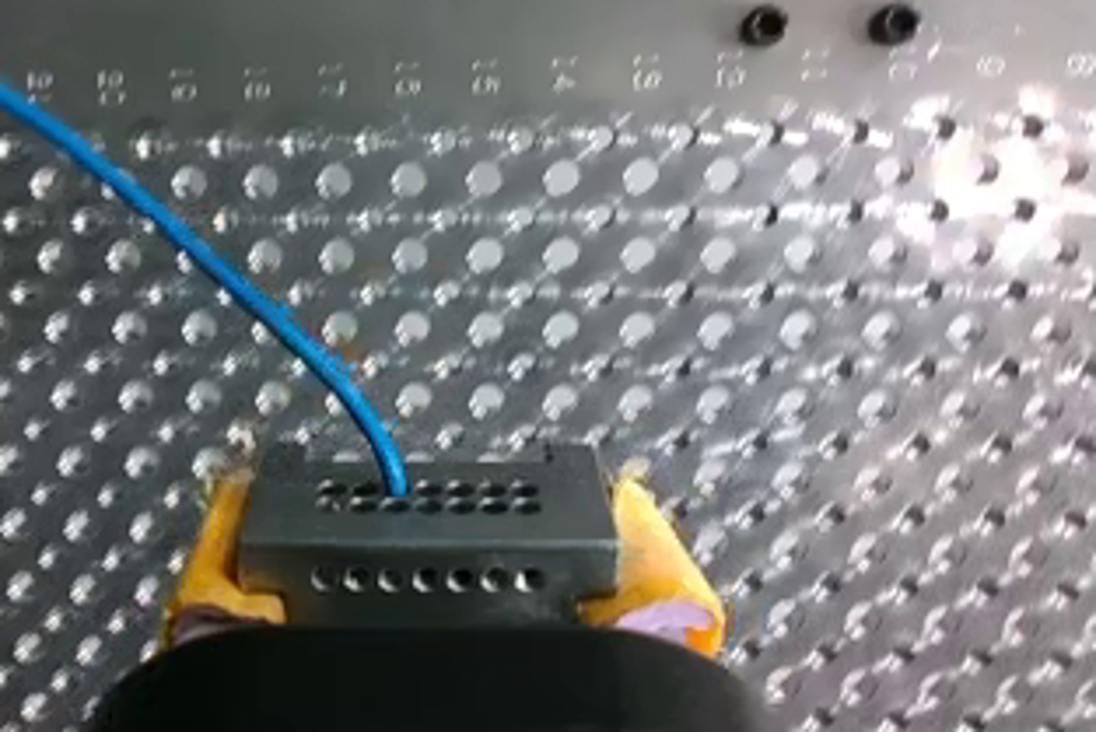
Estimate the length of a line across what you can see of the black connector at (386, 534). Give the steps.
Real size ≈ 4.3 cm
Opposite edges: (239, 534), (614, 534)
Apparent size = 614 - 239 = 375 px
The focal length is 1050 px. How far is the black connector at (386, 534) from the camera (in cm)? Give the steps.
Depth = focal length * real size / apparent size = 1050 * 4.3 / 375 = 12.0 cm
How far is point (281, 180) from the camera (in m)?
0.28
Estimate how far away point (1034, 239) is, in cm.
25.9
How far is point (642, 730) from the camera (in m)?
0.08
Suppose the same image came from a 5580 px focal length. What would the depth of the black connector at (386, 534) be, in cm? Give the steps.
Depth = focal length * real size / apparent size = 5580 * 4.3 / 375 = 64.0 cm
